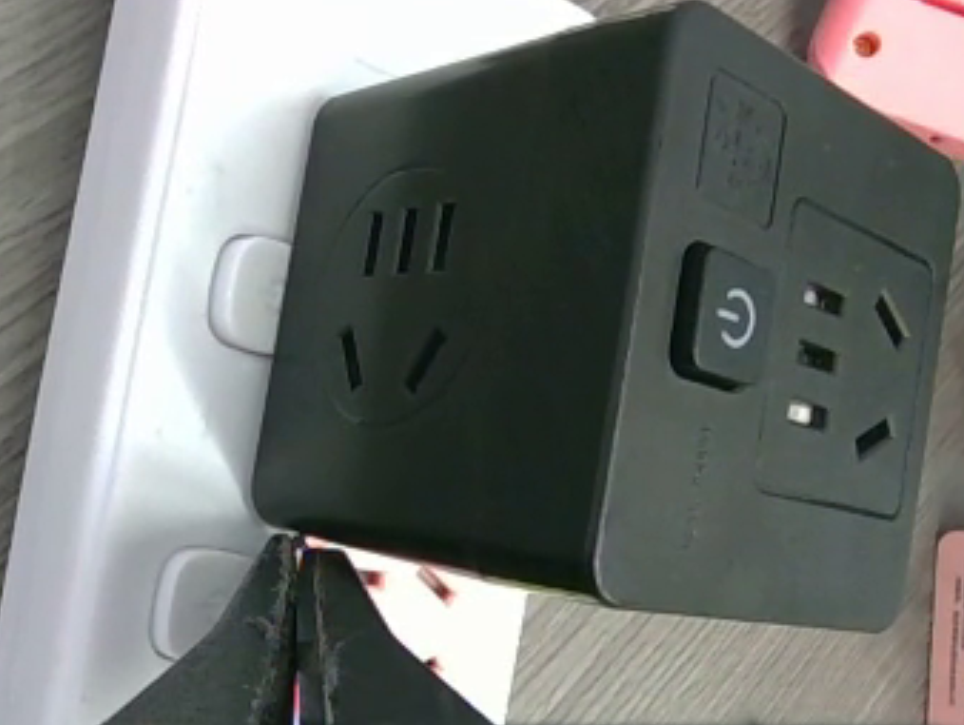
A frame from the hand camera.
[INFO] the matte black cube adapter_width: 6 cm.
[INFO] the matte black cube adapter max extent: 8 cm.
[INFO] the white power strip or the matte black cube adapter farther away: The white power strip.
[INFO] spatial distance the matte black cube adapter seen at (551,278) to the white power strip seen at (166,246): 5 cm.
